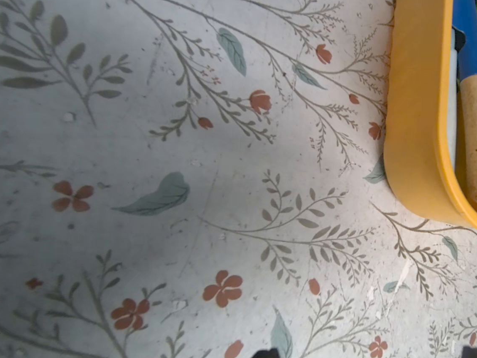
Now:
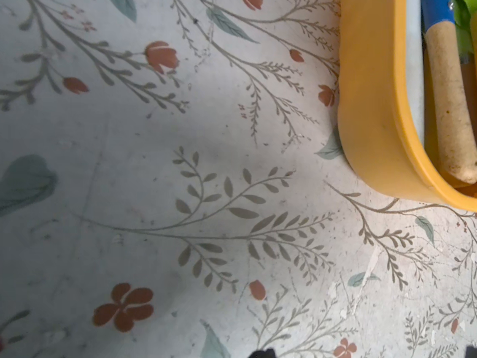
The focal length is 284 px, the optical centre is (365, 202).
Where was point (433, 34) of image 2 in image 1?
[467, 84]
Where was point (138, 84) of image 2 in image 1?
[244, 122]
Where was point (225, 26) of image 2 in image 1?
[304, 77]
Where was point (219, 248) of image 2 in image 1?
[289, 250]
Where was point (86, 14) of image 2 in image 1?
[215, 72]
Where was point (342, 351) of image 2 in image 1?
[375, 347]
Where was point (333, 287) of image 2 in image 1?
[371, 291]
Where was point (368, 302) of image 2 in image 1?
[399, 307]
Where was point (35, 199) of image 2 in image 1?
[175, 204]
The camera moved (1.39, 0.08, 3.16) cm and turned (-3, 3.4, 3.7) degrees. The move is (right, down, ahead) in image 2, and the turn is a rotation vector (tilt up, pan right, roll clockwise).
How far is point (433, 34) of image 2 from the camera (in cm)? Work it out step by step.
Same point in image 1: (467, 84)
Lens distortion: small, but non-square pixels can throw off triangulation
Estimated depth ≈ 16.9 cm
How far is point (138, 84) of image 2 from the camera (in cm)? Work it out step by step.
Same point in image 1: (244, 122)
Lens distortion: small, but non-square pixels can throw off triangulation
Estimated depth ≈ 11.1 cm
